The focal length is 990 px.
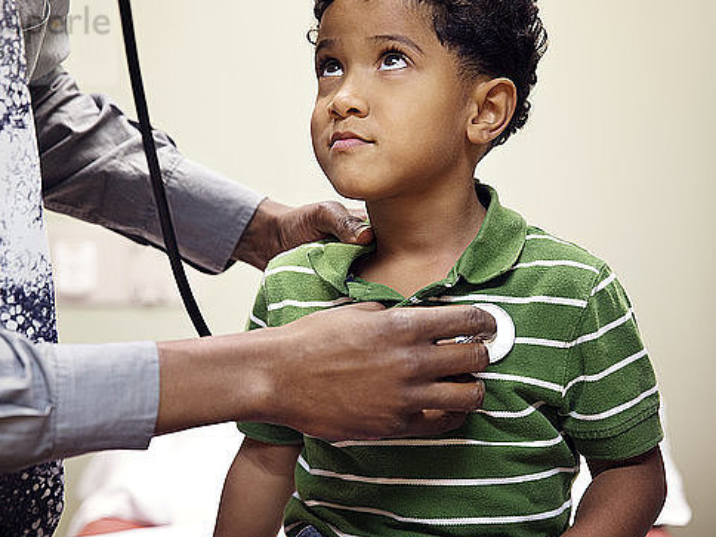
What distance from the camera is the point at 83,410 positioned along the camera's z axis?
2.39ft

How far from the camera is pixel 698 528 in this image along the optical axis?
254 centimetres

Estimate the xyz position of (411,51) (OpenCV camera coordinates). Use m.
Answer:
(0.05, -0.21, 0.93)

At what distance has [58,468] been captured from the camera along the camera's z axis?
0.95m

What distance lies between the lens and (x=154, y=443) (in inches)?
84.8

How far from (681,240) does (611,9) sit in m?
0.60

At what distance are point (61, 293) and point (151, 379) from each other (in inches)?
70.0

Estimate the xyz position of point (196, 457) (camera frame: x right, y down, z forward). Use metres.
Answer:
(-0.35, 0.41, 2.11)

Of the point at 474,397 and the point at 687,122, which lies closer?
the point at 474,397

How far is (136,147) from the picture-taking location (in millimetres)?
1262

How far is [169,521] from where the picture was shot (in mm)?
1991

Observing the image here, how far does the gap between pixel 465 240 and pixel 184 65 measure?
1.57 meters

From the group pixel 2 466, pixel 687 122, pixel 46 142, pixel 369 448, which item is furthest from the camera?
pixel 687 122

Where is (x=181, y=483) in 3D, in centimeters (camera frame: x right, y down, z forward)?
(-37, 45, 205)

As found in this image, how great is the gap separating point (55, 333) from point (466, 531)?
1.40 feet

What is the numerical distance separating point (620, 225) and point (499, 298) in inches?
65.3

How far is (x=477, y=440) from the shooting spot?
91 cm

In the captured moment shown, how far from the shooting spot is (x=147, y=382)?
74cm

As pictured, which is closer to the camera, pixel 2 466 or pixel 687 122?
pixel 2 466

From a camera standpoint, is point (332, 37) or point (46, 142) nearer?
point (332, 37)

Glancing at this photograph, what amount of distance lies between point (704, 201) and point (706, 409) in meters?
0.53

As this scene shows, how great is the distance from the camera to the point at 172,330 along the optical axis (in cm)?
244

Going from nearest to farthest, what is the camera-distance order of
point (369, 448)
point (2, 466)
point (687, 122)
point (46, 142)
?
point (2, 466), point (369, 448), point (46, 142), point (687, 122)
